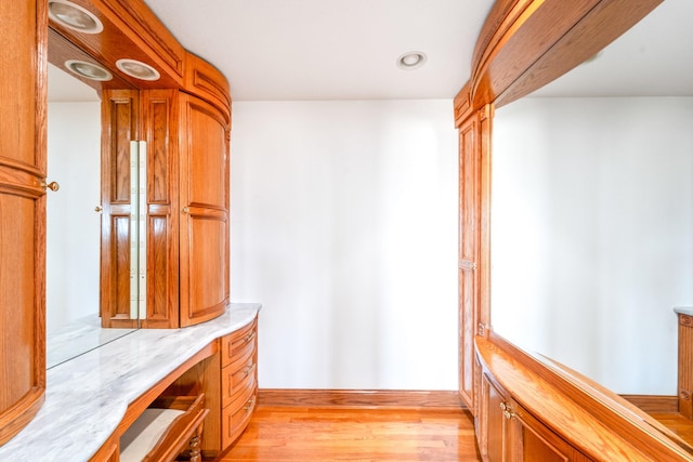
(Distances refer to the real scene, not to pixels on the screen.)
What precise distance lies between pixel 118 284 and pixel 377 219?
172 cm

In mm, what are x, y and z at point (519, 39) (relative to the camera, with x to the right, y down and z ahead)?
(704, -781, 1146)

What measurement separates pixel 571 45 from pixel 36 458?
2107mm

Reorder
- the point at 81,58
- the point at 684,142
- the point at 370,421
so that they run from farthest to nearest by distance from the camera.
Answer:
the point at 370,421, the point at 81,58, the point at 684,142

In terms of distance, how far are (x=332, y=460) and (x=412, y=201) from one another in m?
1.81

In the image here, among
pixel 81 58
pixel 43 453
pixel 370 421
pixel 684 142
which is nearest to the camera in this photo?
pixel 43 453

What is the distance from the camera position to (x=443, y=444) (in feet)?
6.02

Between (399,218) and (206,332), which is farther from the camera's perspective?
(399,218)

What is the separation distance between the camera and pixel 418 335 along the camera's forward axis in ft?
7.25

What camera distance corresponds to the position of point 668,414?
84 centimetres

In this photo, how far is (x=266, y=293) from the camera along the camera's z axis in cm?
224

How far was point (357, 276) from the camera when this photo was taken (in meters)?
2.23

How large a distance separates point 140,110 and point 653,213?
243cm

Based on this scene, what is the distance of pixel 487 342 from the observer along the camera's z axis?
1.67 metres

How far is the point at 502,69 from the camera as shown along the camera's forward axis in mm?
1371

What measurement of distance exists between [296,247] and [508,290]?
1.50 meters

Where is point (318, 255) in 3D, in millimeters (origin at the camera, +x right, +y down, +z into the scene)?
(-221, 199, 2248)

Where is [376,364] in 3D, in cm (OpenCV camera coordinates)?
(23, 105, 222)

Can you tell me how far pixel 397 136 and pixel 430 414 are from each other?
7.04 ft

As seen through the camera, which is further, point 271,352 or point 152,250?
point 271,352

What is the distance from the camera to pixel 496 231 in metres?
1.71

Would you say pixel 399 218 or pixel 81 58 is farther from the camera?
pixel 399 218

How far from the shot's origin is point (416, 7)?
4.32 ft
